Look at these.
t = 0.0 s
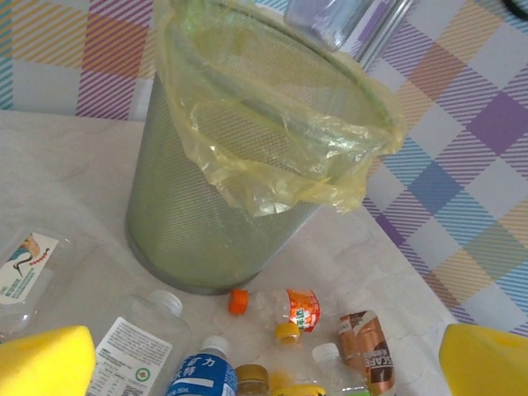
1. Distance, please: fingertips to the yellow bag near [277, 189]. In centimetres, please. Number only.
20.8
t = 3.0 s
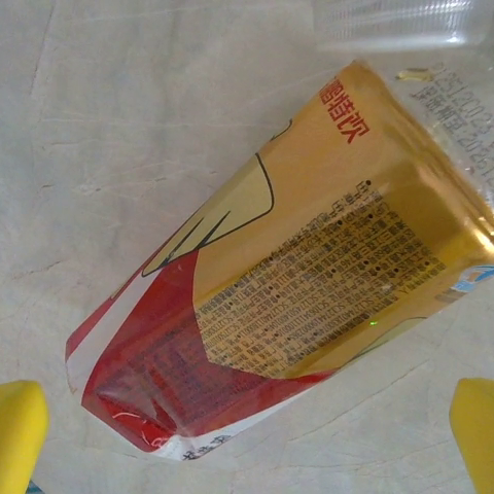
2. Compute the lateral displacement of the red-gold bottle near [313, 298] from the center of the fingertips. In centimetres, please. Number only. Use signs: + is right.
1.5
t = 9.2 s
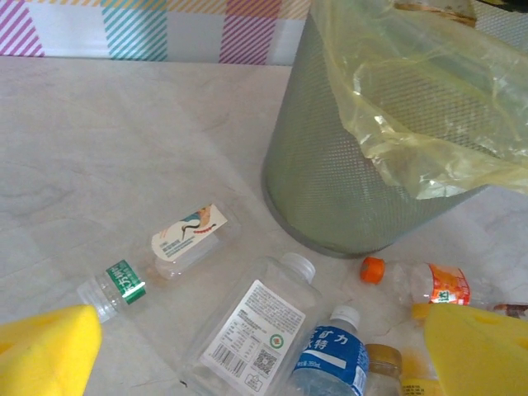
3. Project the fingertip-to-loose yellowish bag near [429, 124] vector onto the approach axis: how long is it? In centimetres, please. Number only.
12.9
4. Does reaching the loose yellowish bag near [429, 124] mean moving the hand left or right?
right
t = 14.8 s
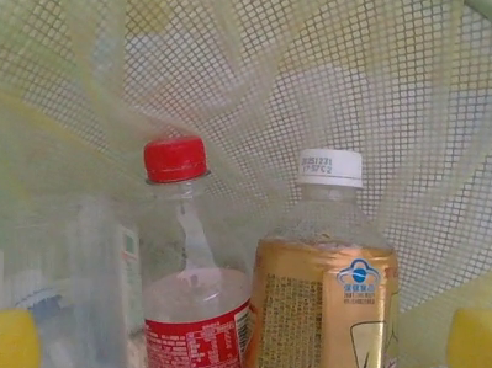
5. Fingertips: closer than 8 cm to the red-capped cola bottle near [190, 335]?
No.
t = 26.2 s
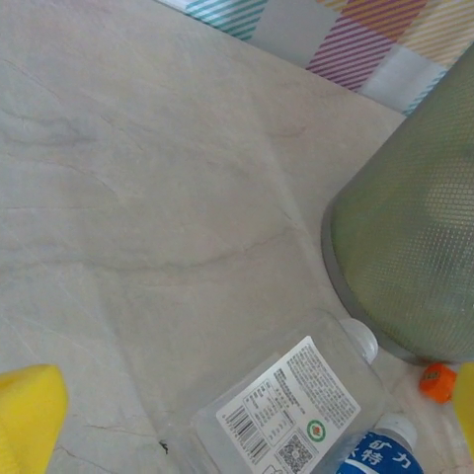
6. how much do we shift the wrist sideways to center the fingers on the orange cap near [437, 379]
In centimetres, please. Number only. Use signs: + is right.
15.6
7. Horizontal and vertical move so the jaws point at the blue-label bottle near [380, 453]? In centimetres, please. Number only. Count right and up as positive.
[7.9, -16.0]
